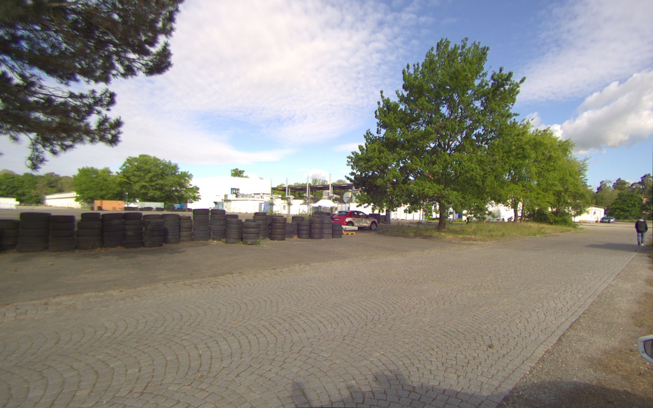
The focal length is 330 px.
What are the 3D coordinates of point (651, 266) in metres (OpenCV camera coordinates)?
(9.14, 1.64, 9.49)

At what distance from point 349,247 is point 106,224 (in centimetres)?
842

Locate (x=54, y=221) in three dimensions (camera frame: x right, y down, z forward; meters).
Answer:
(-8.51, 0.45, 10.37)

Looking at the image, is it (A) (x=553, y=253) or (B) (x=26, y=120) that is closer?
(B) (x=26, y=120)

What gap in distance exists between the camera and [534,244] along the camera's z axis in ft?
50.6

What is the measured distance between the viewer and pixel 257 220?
42.9 feet

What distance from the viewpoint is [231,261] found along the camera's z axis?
28.1 ft

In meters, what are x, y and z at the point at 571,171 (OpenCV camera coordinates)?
(22.90, -3.17, 31.65)

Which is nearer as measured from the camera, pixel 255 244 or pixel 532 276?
pixel 532 276

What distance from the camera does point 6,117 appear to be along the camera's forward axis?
719 cm

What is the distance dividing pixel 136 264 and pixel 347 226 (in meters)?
14.7

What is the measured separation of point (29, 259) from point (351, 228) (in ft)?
52.2

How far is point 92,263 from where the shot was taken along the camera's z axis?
25.6ft

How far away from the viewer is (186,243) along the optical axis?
11.6 meters

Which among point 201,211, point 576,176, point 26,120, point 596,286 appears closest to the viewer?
point 596,286

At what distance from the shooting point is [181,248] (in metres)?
10.6

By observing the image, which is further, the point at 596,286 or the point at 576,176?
the point at 576,176

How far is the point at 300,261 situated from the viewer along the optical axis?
29.6 ft

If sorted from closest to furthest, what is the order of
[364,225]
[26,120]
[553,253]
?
[26,120], [553,253], [364,225]

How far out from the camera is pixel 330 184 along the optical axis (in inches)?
3004

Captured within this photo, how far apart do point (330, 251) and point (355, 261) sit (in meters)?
1.83

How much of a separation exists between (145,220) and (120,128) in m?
4.77

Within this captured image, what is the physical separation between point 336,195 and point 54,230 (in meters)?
69.4
